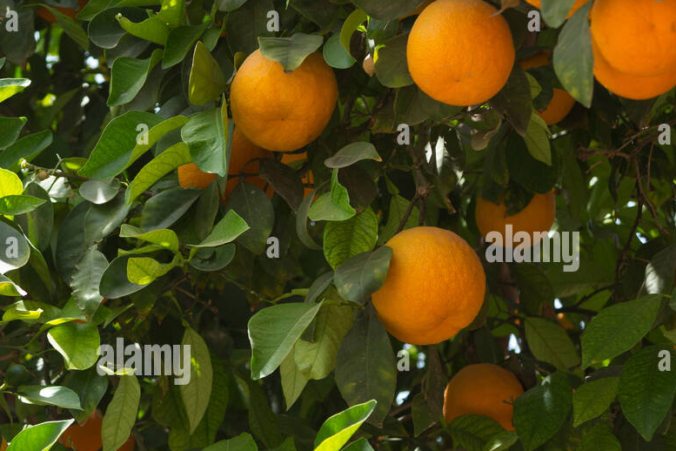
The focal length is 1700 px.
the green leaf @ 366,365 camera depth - 41.6 in.
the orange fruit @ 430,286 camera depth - 40.8 in.
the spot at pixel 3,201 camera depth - 43.5 in.
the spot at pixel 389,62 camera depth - 40.7 in.
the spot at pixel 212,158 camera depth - 40.8 in.
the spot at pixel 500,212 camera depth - 52.0 in.
